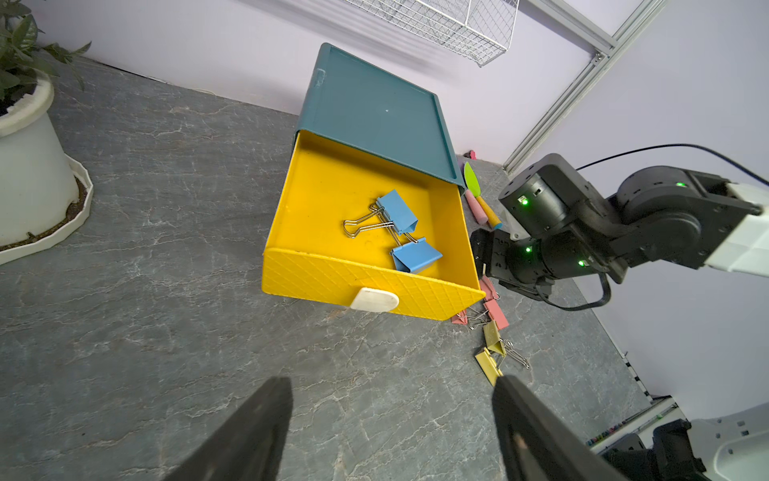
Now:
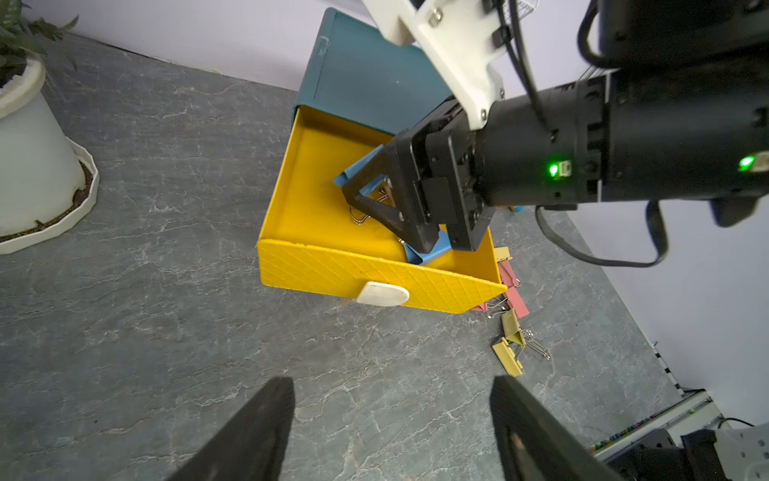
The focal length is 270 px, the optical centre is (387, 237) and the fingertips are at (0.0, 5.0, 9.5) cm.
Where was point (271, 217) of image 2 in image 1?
[275, 228]
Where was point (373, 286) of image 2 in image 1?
[366, 291]
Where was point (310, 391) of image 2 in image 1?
[300, 400]
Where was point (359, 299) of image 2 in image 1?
[353, 305]
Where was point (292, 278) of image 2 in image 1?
[292, 286]
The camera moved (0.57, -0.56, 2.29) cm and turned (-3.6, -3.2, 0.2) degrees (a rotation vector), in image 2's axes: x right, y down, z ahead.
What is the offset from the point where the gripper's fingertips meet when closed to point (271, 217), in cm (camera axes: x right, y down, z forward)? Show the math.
In image 1: (275, 228)
Lens distortion: small
Corrected for the turn = (275, 228) rotated by (3.6, 3.2, -0.2) degrees = (292, 212)
Disparity in x = 292 - 271 = 21 px
Pixels from centre = 292 - 387 = -95 px
Depth = (focal length × move right - pixels from centre × move ahead) / disparity = (270 × 0.57 - (-95) × 2.29) / 21 = (153.9 - (-217.55)) / 21 = 371.45 / 21 = 17.7 cm
Right of the camera = (x - centre x) × depth / focal length = (271 - 387) × 17.7 / 270 = -7.6 cm
Down from the camera = (y - centre y) × depth / focal length = (217 - 237) × 17.7 / 270 = -1.3 cm
From the fingertips = (right, down, depth) - fingertips = (-7.6, -1.3, 17.7) - (0.0, 5.0, 9.5) = (-7.6, -6.3, 8.2) cm
Would closing now pinch that exact spot? no
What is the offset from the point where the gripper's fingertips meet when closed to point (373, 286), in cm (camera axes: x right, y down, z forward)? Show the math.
In image 1: (366, 291)
Lens distortion: small
Corrected for the turn = (366, 291) rotated by (3.6, 3.2, -0.2) degrees = (381, 273)
Disparity in y = 273 - 286 = -13 px
Pixels from centre = 273 - 237 = 36 px
Depth = (focal length × move down - pixels from centre × move ahead) / disparity = (270 × (-0.56) - 36 × 2.29) / (-13) = (-151.2 - 82.44) / (-13) = -233.64 / (-13) = 18.0 cm
Right of the camera ≈ -0.9 cm
Down from the camera ≈ 3.0 cm
From the fingertips = (right, down, depth) - fingertips = (-0.9, 3.0, 18.0) - (0.0, 5.0, 9.5) = (-0.9, -2.0, 8.5) cm
Would closing now pinch that exact spot? no
